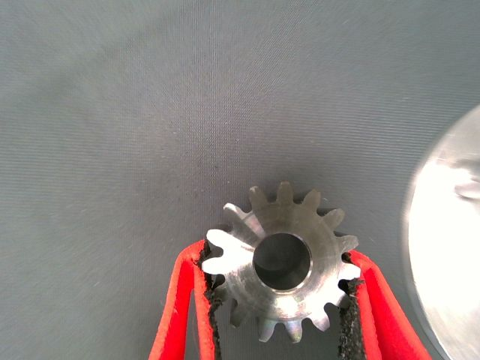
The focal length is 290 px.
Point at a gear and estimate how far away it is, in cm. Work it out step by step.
Pixel: (277, 301)
Endpoints: (245, 317), (319, 193)
Span in pixels = sqrt((319 - 245)**2 + (317 - 193)**2) = 144 px
True span ~ 4.0 cm
Depth = focal length * true span / span in pixels = 290 * 4.0 / 144 = 8.1 cm
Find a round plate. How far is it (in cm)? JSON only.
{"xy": [442, 219], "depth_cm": 11.5}
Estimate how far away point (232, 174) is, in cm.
11.8
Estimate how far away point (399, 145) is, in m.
0.124
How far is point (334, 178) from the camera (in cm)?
12.1
